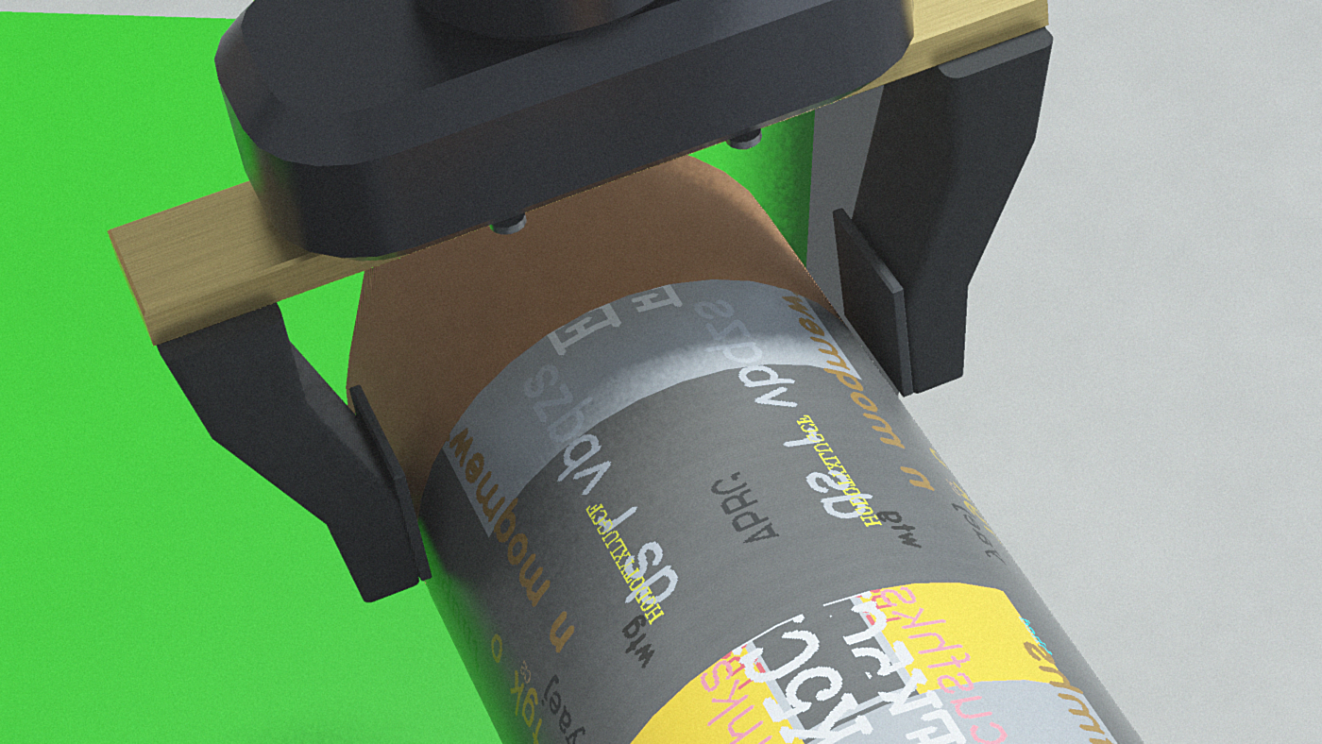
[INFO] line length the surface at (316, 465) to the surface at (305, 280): 3.1 cm
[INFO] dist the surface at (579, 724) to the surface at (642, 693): 1.3 cm
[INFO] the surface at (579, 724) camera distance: 38.7 cm
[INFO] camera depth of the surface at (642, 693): 37.8 cm
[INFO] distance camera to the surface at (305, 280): 38.7 cm
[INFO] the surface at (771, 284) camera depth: 43.3 cm
